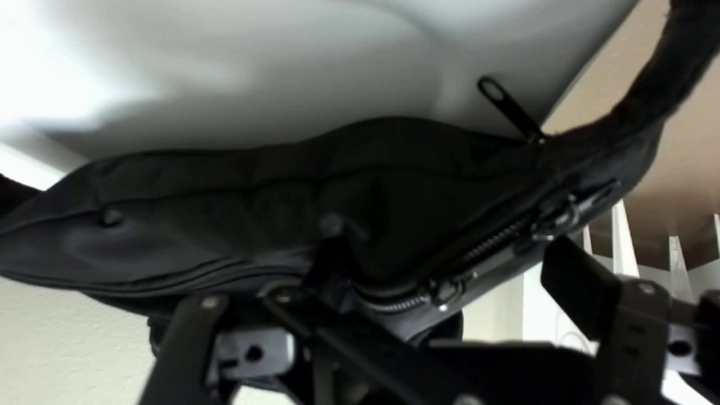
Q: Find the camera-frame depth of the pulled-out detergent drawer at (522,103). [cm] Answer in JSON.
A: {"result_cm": null}
